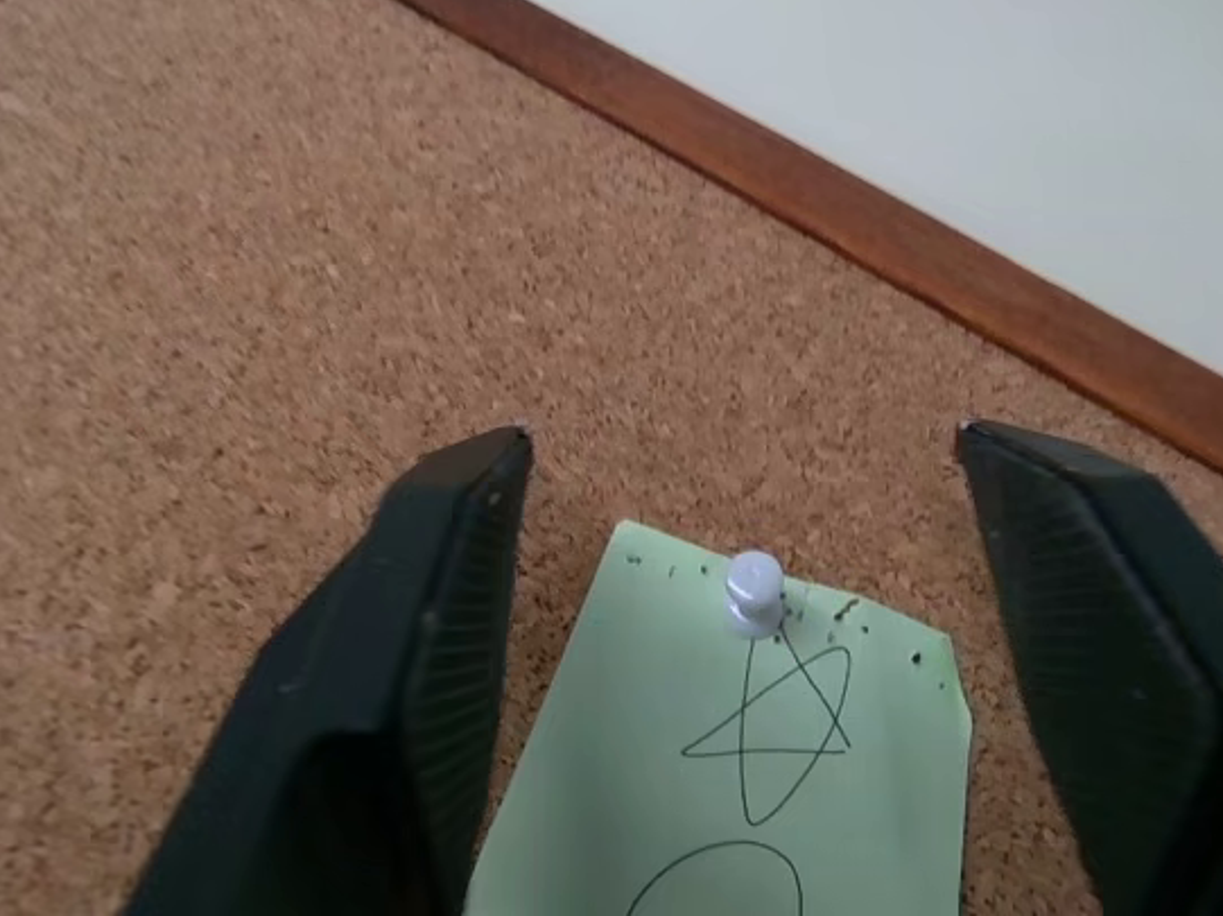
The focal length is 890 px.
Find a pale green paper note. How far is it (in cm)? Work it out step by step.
Position in the image: (627, 815)
Opposite edges: (539, 719), (968, 719)
Apparent size = 968 − 539 = 429 px
Physical size ≈ 5.1 cm
Depth = focal length × physical size / apparent size = 890 × 5.1 / 429 = 10.6 cm
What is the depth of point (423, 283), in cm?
14.0
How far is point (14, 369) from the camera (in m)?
0.12
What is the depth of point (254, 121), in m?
0.16
